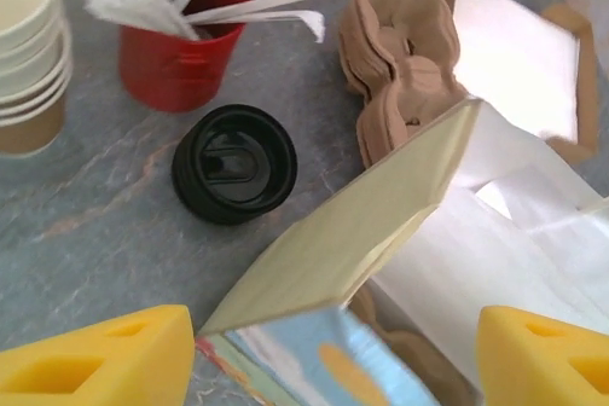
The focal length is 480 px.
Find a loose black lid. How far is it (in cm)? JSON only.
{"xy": [235, 163], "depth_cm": 37.9}
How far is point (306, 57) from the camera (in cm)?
50.0
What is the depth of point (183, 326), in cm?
8.9
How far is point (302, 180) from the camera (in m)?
0.45
